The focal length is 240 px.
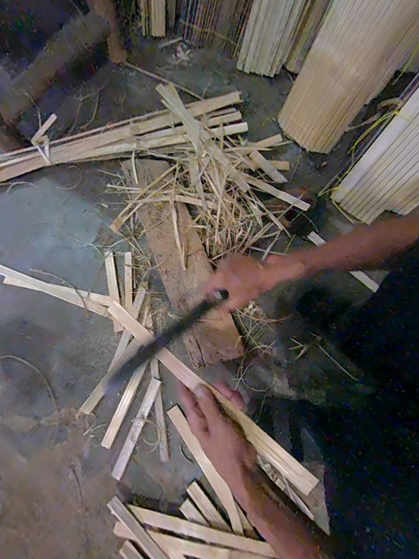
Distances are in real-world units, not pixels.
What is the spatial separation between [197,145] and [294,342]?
0.536 m

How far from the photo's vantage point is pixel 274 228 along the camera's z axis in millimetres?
595

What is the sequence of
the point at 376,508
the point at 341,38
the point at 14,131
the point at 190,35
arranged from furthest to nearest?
the point at 190,35
the point at 14,131
the point at 341,38
the point at 376,508

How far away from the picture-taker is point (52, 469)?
504 millimetres

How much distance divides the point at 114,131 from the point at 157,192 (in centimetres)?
22.7

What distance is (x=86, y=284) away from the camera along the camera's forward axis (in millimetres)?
591

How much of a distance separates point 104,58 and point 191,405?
3.086 feet

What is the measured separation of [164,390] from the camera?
525 millimetres

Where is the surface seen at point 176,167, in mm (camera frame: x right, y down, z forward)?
(-84, -279, 591)

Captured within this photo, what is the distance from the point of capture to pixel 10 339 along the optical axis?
564mm

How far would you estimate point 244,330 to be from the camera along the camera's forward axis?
1.818ft

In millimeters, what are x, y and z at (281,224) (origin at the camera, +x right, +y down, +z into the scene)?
(179, -138, 592)

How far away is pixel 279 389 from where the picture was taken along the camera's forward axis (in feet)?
1.727

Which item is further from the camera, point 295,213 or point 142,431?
point 295,213

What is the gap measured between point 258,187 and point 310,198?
13.5 cm

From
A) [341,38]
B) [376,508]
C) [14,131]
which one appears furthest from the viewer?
[14,131]

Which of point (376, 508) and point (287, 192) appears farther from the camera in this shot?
point (287, 192)

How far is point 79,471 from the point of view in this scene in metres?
0.504

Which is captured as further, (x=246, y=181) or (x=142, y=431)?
(x=246, y=181)

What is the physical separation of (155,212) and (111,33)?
1.917 ft

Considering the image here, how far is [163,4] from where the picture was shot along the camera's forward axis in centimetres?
71.7

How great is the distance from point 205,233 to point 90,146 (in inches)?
15.92

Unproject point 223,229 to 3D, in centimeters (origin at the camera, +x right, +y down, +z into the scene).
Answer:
(3.2, -12.0, 56.7)
